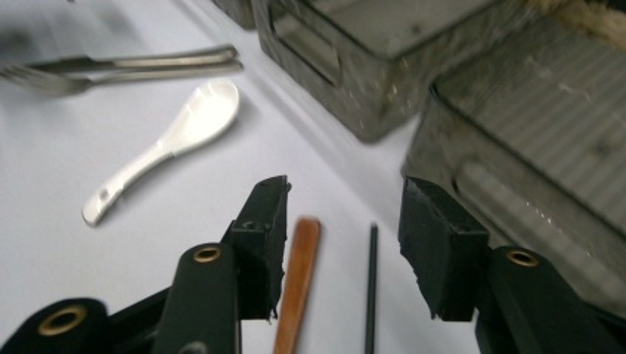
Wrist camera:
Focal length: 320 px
The camera is separated from the point at column 214, row 205 by 0.21 meters.
The estimated depth of the black chopstick at column 371, row 294 from the camera is 0.17 meters.
From the viewpoint of this photo, the point at column 383, row 329 is 0.17 meters away.
A straight line from the wooden spoon at column 298, row 288 to the black chopstick at column 371, row 294 would be 0.04 meters long.
The point at column 417, row 291 appears at a camera distance of 0.18 meters.
